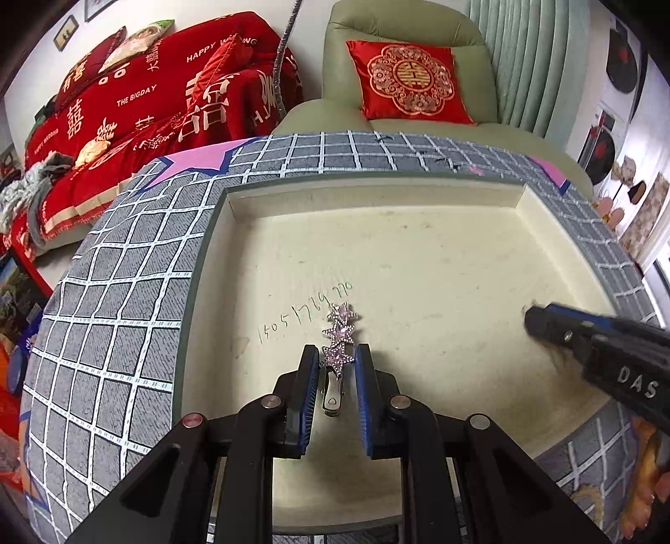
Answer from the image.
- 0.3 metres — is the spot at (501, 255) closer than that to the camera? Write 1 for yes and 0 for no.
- 1
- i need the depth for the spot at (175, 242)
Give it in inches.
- Its depth is about 7.4 inches.
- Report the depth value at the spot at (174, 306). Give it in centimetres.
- Somewhere near 15.0 centimetres.
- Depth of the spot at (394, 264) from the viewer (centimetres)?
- About 16.7 centimetres from the camera.
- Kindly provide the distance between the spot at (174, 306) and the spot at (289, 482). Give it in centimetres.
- About 13.0 centimetres, straight-line.
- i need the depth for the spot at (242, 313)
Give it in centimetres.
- About 14.4 centimetres from the camera.
